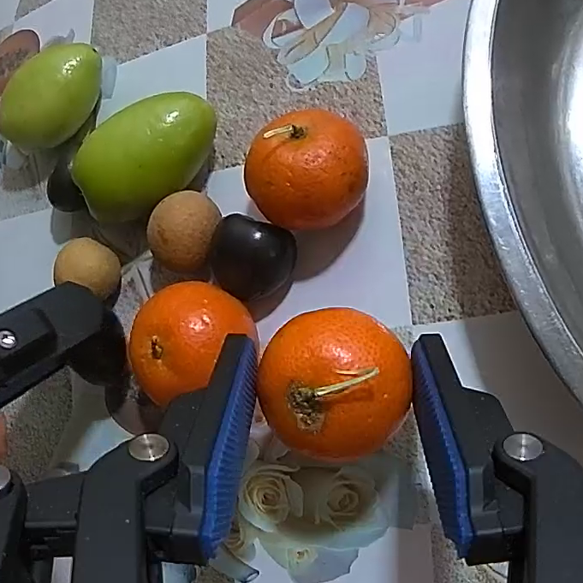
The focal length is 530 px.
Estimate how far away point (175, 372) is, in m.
0.14
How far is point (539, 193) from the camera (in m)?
0.14
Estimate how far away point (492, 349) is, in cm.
14.4
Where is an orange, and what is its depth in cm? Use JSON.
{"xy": [332, 373], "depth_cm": 10.4}
